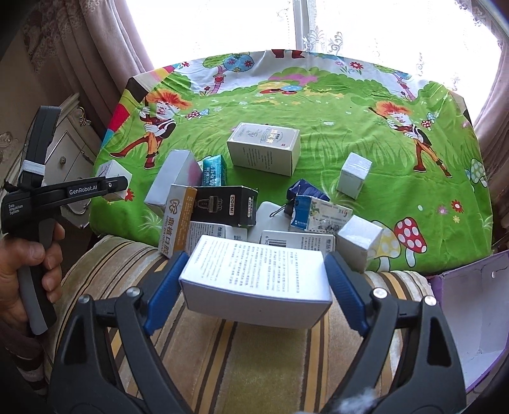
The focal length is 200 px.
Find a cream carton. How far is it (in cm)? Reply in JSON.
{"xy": [264, 148], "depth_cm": 25.7}
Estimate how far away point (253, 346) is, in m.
0.11
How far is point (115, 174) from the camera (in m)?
0.20
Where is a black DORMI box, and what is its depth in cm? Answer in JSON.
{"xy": [223, 205], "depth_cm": 19.3}
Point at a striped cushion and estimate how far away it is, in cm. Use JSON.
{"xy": [254, 357], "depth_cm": 9.8}
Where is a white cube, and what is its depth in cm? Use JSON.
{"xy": [355, 174], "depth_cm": 22.1}
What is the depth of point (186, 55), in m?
0.57
